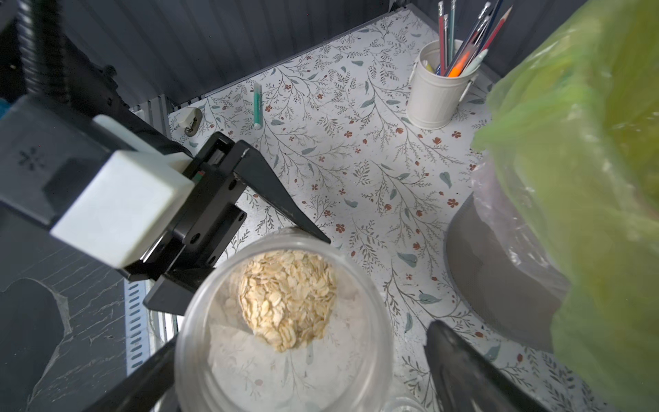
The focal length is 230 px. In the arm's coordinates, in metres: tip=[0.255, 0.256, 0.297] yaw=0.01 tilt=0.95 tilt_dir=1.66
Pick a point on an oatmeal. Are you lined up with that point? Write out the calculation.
Oatmeal: at (288, 296)
Spot straight below the gripper: (326, 333)
Error right in the picture ≈ -0.020 m
Error up in the picture ≈ 0.016 m
Picture right, in the arm's axes = (cos(yaw), sin(yaw)) = (cos(0.01), sin(0.01)) = (1.000, 0.010)
Picture up, in the arm's axes = (-sin(yaw), cos(yaw)) = (-0.010, 1.000)
Move = error right · picture right + error up · picture up = -0.020 · (1.000, 0.010) + 0.016 · (-0.010, 1.000) = (-0.020, 0.016) m
Target = tip + move = (0.255, 0.256) + (-0.020, 0.016) = (0.235, 0.272) m
Length of the move = √((-0.020)² + 0.016²) = 0.026 m
Lined up (within 0.02 m)? 0.026 ≥ 0.02, so no
